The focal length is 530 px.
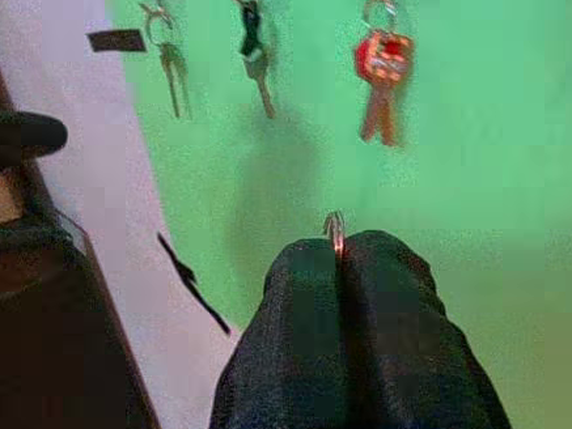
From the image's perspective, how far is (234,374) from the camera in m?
0.069

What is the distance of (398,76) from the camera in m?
0.209

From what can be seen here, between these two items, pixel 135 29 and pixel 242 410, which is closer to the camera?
pixel 242 410

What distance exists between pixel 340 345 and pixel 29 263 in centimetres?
12.4

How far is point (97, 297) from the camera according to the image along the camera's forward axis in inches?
31.46

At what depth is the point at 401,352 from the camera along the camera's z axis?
66 mm

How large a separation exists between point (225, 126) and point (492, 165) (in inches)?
7.00

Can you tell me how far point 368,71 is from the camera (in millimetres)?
209

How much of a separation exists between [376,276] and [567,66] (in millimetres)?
121

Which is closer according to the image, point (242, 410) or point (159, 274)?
point (242, 410)

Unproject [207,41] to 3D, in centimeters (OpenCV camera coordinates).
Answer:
(-4.6, -10.0, 30.4)

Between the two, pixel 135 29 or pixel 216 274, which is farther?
pixel 216 274

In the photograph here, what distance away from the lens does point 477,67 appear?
0.184 metres

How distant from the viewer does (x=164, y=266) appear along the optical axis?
1.742ft

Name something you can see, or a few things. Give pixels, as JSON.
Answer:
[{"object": "small silver key ring", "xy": [334, 232]}]

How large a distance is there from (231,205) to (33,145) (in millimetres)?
161

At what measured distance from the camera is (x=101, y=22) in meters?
0.410

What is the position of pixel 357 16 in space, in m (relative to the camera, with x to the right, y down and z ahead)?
(0.029, -0.081, 0.214)
